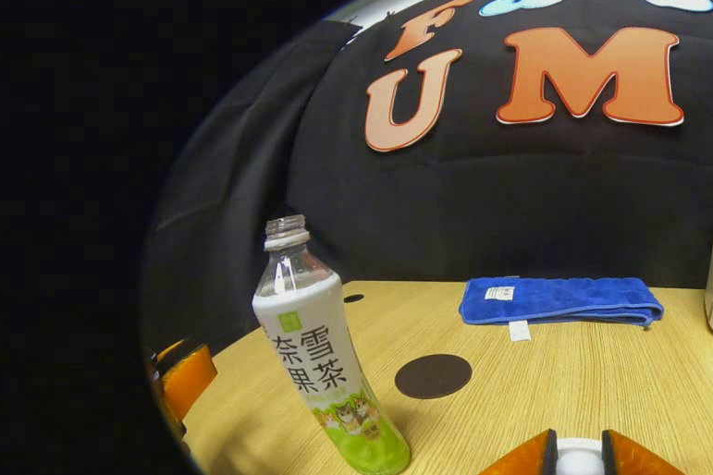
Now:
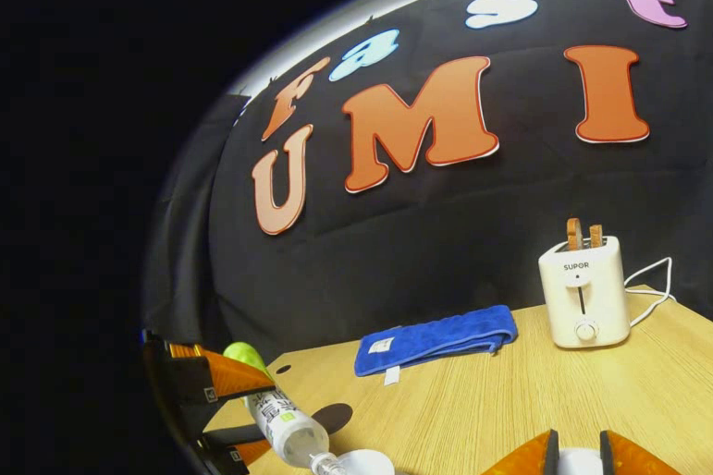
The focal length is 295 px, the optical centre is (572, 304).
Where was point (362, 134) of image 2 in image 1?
[529, 69]
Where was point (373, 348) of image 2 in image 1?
[489, 295]
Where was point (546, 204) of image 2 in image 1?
[708, 190]
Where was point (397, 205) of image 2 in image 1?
[552, 149]
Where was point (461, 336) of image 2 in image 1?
[608, 302]
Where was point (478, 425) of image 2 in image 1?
[665, 405]
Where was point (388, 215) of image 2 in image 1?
[545, 157]
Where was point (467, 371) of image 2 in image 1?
[620, 342]
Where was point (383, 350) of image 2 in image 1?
[505, 299]
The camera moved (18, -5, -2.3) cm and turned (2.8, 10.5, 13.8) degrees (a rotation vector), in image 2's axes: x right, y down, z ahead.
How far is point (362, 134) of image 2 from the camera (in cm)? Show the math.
Match in image 1: (529, 69)
Lens distortion: too large to triangulate
Depth ≈ 42.1 cm
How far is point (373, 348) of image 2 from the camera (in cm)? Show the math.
Match in image 1: (489, 295)
Lens distortion: too large to triangulate
Depth ≈ 52.3 cm
